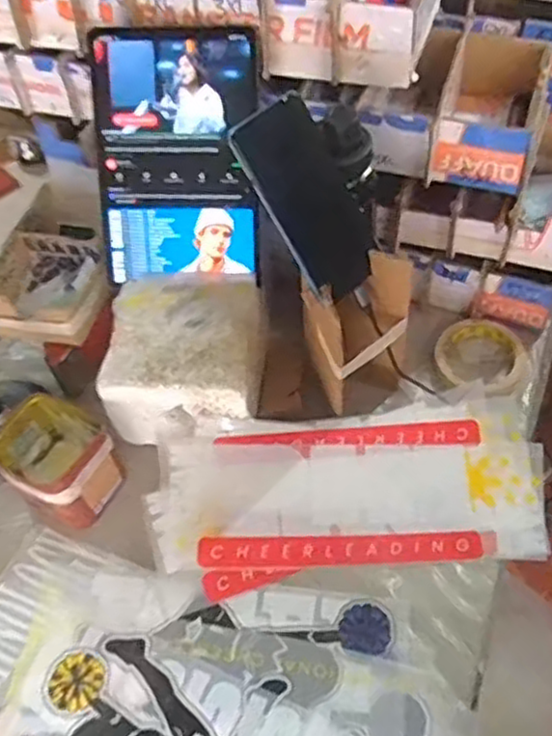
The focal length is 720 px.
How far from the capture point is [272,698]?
611mm

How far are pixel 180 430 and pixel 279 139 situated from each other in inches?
11.25

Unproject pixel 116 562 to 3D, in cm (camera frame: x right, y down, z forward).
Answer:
(-15.3, 18.8, 70.0)

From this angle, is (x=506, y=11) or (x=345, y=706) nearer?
(x=345, y=706)

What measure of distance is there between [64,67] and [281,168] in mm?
336

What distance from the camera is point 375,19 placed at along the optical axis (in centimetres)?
64.1

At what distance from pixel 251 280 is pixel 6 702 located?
445 mm

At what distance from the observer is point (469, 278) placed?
30.89 inches

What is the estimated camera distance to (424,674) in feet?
1.98

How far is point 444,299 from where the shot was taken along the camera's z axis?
0.84 meters

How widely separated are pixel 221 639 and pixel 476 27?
0.68 m

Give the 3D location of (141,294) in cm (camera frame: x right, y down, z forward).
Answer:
(-13.4, -7.3, 72.5)

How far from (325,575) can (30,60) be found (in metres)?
0.63

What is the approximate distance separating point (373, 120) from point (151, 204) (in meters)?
0.24

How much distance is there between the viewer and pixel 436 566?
25.91 inches

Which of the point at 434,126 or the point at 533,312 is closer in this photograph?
the point at 434,126

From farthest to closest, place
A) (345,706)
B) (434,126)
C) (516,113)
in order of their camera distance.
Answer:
(516,113)
(434,126)
(345,706)

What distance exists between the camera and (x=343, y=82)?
27.40 inches

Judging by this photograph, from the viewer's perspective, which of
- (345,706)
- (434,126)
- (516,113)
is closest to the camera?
(345,706)

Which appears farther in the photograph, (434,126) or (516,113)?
(516,113)

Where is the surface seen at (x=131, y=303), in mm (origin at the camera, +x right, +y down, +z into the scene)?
(-143, -64, 721)

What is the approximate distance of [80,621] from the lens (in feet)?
2.20

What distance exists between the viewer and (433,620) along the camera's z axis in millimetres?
631
